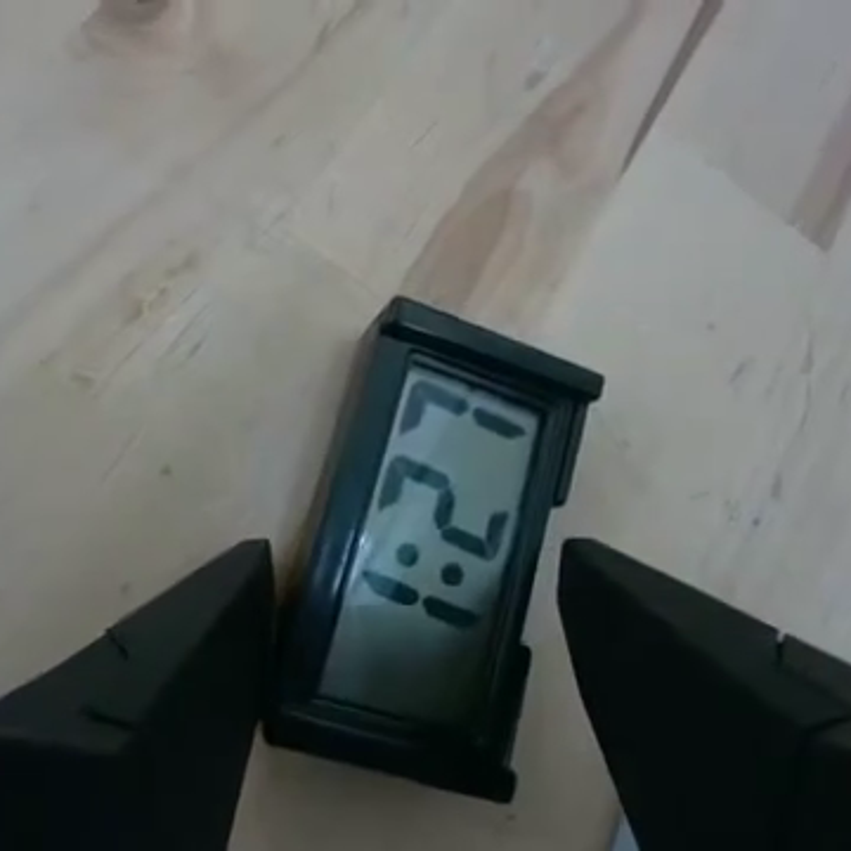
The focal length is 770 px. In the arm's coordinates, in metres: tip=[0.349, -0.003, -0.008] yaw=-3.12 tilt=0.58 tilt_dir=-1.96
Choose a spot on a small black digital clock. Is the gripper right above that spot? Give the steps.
Small black digital clock: at (431, 556)
Where the gripper would land: (422, 566)
Error right in the picture ≈ 0.000 m
Error up in the picture ≈ 0.002 m
Picture right, in the arm's axes = (cos(yaw), sin(yaw)) = (cos(-3.12), sin(-3.12)) = (-1.000, -0.022)
Picture up, in the arm's axes = (-sin(yaw), cos(yaw)) = (0.022, -1.000)
Move = error right × picture right + error up × picture up = 0.000 × (-1.000, -0.022) + 0.002 × (0.022, -1.000) = (0.000, -0.002) m
Target = tip + move = (0.349, -0.003) + (0.000, -0.002) = (0.349, -0.005) m
Length of the move = √(0.000² + (-0.002)²) = 0.002 m
Lined up (within 0.02 m)? 0.002 < 0.02, so yes
